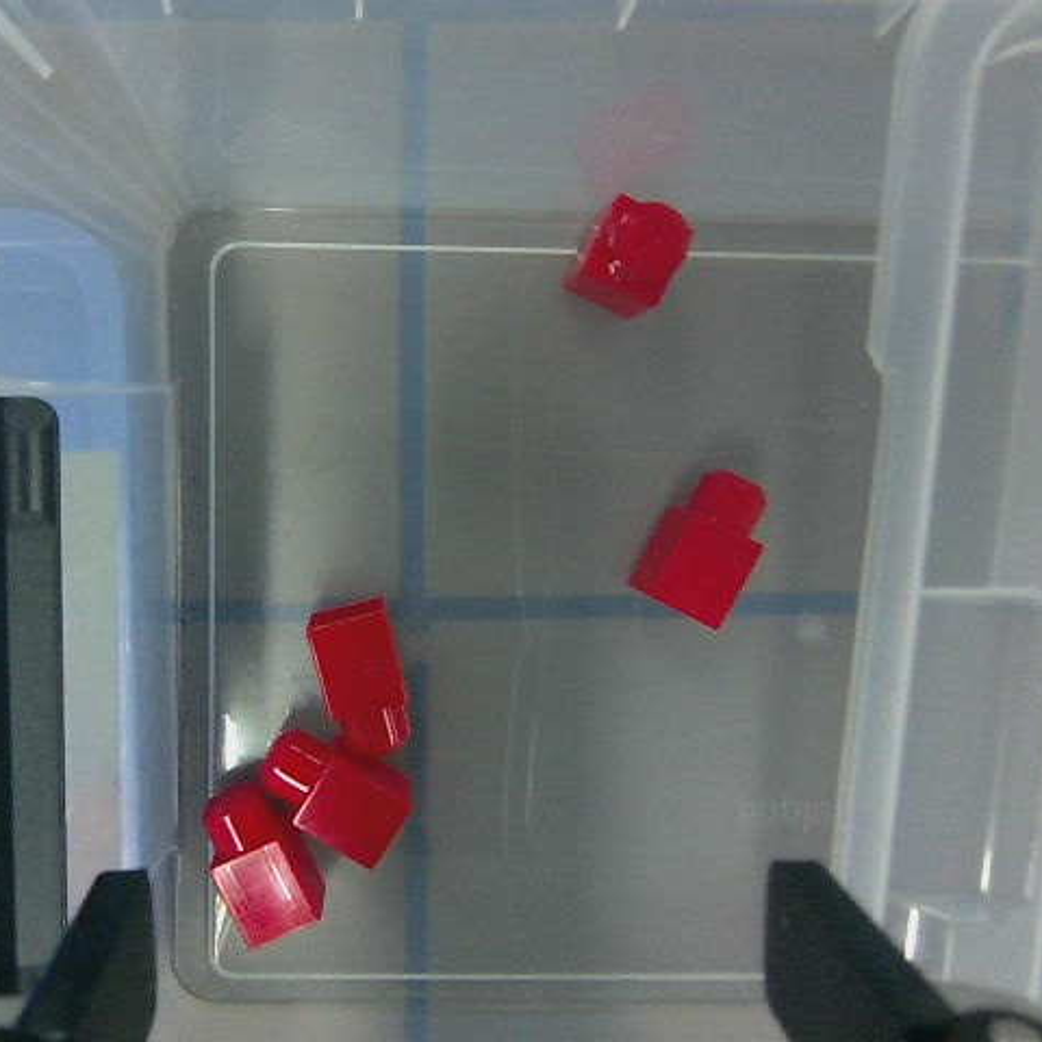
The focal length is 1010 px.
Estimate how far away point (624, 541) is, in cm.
40.6
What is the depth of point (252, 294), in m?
0.393
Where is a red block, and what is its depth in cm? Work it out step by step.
Position in the image: (700, 558)
Endpoints: (673, 606), (742, 478)
Size in the image = √((742 - 673)² + (606 - 478)²) = 145 px
Actual size ≈ 5.5 cm
Depth = focal length × actual size / size in the image = 1010 × 5.5 / 145 = 38.3 cm
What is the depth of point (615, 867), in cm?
42.0
